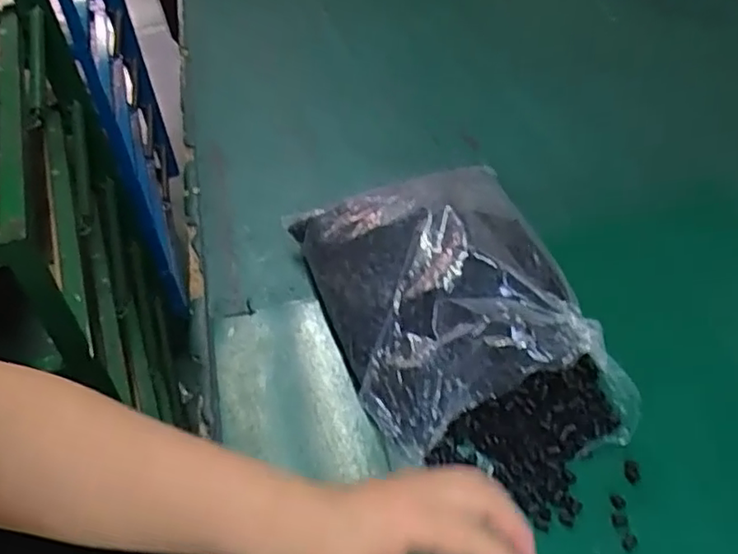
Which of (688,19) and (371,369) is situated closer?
(371,369)

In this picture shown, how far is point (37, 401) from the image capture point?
354mm

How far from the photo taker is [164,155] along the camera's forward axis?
1.752 metres

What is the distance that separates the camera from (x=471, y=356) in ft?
1.358

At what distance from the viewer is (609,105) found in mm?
1237

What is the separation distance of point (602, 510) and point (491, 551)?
0.476 ft

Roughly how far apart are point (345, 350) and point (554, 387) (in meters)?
0.158

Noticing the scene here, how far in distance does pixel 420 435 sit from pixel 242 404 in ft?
0.491

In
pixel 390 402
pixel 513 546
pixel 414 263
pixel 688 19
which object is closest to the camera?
pixel 513 546

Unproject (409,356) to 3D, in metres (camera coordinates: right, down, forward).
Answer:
(0.028, 0.054, 0.433)

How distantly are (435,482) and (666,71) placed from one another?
110.1cm

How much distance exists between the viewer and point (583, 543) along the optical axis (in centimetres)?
39.5

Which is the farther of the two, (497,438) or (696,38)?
(696,38)

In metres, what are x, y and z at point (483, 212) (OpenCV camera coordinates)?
(0.095, -0.054, 0.527)

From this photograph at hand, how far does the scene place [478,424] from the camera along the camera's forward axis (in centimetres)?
45.2

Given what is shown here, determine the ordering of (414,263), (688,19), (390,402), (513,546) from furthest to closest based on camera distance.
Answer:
(688,19)
(414,263)
(390,402)
(513,546)

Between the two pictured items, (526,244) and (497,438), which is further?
(526,244)

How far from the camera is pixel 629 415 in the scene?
17.46 inches

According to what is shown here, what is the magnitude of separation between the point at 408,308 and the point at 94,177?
2.607 ft

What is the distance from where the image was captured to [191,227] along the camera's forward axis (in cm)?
67.0

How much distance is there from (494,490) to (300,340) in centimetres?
24.9

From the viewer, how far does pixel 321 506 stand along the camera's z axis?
31.8 centimetres

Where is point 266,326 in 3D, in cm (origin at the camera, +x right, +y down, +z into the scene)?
(-8.8, 4.3, 54.8)
